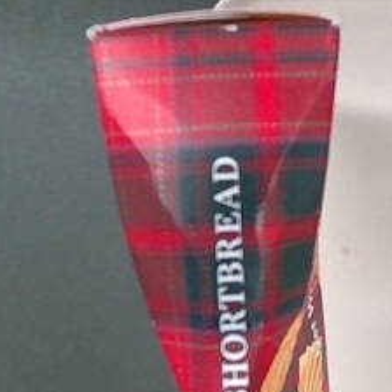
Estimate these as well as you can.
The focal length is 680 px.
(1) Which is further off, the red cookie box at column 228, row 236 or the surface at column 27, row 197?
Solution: the surface at column 27, row 197
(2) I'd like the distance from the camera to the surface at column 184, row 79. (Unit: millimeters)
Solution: around 107 mm
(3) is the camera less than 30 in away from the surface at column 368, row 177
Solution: yes
